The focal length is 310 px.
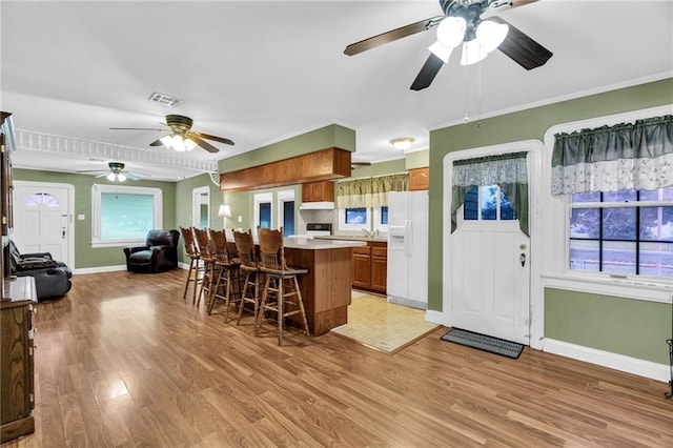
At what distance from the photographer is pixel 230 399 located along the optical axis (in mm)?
2203

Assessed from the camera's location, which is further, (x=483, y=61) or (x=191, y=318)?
(x=191, y=318)

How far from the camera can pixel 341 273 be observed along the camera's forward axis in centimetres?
369

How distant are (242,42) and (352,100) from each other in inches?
51.0

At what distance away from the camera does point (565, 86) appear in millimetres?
2789

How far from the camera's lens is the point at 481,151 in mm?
3510

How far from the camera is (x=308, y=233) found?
6.35 m

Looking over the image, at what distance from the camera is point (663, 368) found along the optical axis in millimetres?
2518

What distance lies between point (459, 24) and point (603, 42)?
4.75ft

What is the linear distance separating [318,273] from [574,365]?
252cm

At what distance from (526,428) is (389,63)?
8.73 feet

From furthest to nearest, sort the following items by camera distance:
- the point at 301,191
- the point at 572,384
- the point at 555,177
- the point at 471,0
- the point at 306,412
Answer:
the point at 301,191
the point at 555,177
the point at 572,384
the point at 306,412
the point at 471,0

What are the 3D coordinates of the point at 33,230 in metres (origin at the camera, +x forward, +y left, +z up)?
(6.79, 6.60, -0.15)

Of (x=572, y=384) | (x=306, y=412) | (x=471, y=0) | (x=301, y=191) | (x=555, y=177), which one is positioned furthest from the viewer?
(x=301, y=191)

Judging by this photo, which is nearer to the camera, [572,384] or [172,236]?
[572,384]

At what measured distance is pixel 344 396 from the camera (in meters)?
2.24

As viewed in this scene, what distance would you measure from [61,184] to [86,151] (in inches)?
138

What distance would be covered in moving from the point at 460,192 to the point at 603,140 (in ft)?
4.35

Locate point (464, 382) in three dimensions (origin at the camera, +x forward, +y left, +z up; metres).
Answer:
(2.47, -1.01, -1.25)

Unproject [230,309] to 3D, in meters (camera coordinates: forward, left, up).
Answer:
(4.39, 1.49, -1.21)

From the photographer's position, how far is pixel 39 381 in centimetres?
242

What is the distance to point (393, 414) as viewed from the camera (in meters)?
2.04

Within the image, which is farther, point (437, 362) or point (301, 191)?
point (301, 191)
